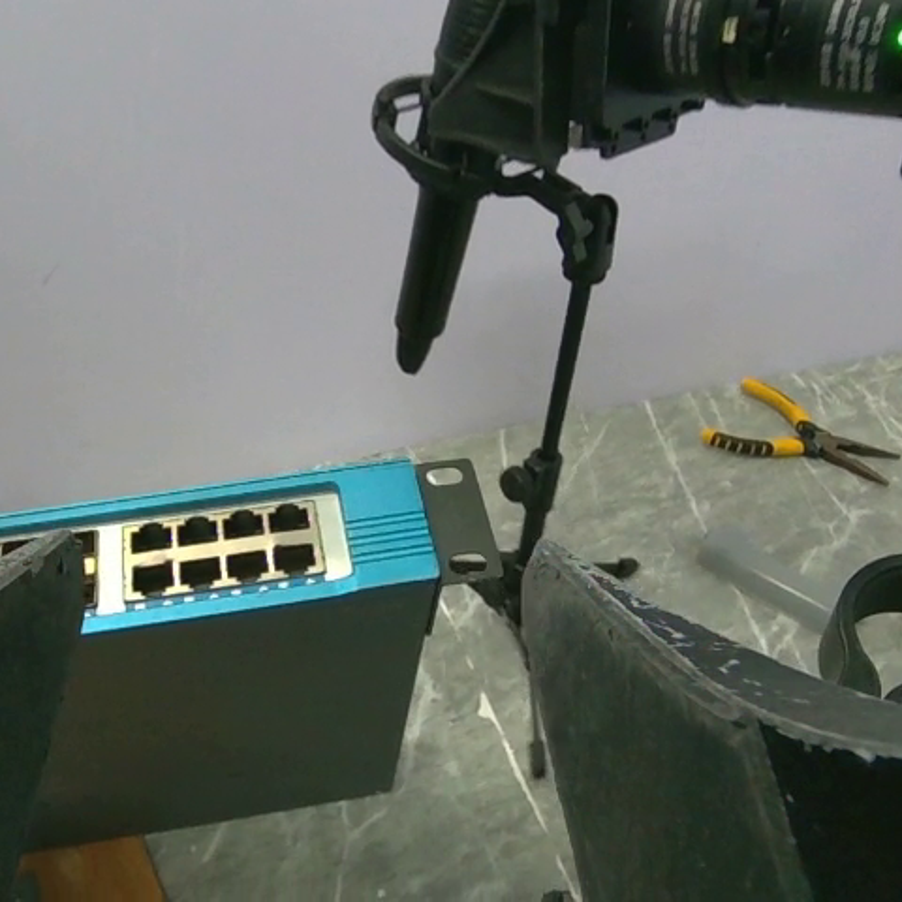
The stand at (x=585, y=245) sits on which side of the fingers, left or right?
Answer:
Right
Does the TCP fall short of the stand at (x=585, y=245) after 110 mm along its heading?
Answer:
Yep
